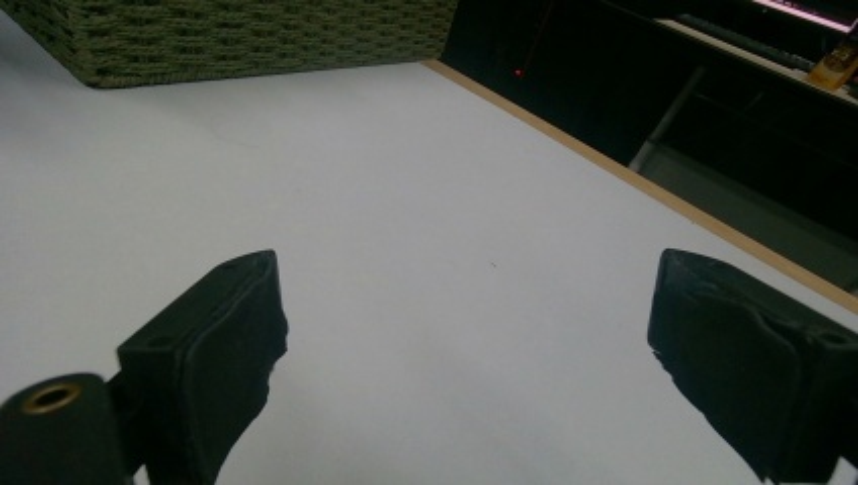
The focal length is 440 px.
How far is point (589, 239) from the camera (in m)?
0.308
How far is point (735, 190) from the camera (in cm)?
159.4
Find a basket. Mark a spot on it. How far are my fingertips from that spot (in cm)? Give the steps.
Where the fingertips would meet: at (462, 276), depth ≈ 11.2 cm
Basket: at (233, 39), depth ≈ 31.9 cm
Ahead = object depth - fingertip depth = 31.9 - 11.2 = 20.7 cm
Right of the fingertips ≈ -15.1 cm
Down from the fingertips ≈ -15.8 cm
Distance = sqrt(ahead^2 + right^2 + down^2) = sqrt(20.7^2 + (-15.1)^2 + (-15.8)^2) = 30.1 cm
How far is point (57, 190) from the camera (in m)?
0.199
